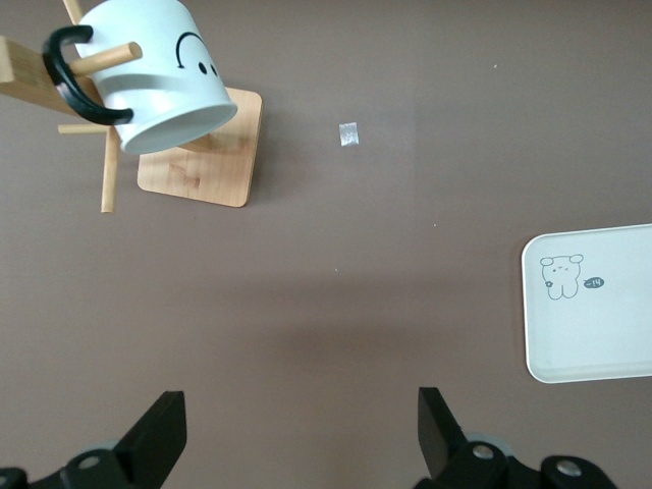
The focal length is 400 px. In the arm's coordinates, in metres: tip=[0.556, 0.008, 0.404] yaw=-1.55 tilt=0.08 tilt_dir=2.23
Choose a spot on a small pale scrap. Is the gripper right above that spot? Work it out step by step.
Small pale scrap: at (348, 133)
Going straight down, the gripper lands at: (339, 254)
Offset right in the picture ≈ 0.015 m
Offset up in the picture ≈ 0.167 m
Picture right, in the arm's axes = (cos(yaw), sin(yaw)) = (cos(-1.55), sin(-1.55)) = (0.021, -1.000)
Picture up, in the arm's axes = (-sin(yaw), cos(yaw)) = (1.000, 0.021)
Move = offset right × picture right + offset up × picture up = 0.015 × (0.021, -1.000) + 0.167 × (1.000, 0.021) = (0.167, -0.011) m
Goal = tip + move = (0.556, 0.008) + (0.167, -0.011) = (0.723, -0.003) m
Length of the move = √(0.167² + (-0.011)²) = 0.167 m
Lined up (within 0.02 m)? 0.167 ≥ 0.02, so no
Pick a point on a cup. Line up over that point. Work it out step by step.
Cup: at (164, 66)
Going straight down, the gripper lands at: (339, 254)
Offset right in the picture ≈ -0.110 m
Offset up in the picture ≈ 0.176 m
Picture right, in the arm's axes = (cos(yaw), sin(yaw)) = (cos(-1.55), sin(-1.55)) = (0.021, -1.000)
Picture up, in the arm's axes = (-sin(yaw), cos(yaw)) = (1.000, 0.021)
Move = offset right × picture right + offset up × picture up = -0.110 × (0.021, -1.000) + 0.176 × (1.000, 0.021) = (0.174, 0.114) m
Goal = tip + move = (0.556, 0.008) + (0.174, 0.114) = (0.730, 0.122) m
Length of the move = √(0.174² + 0.114²) = 0.208 m
Lined up before the move (within 0.02 m)? 0.208 ≥ 0.02, so no
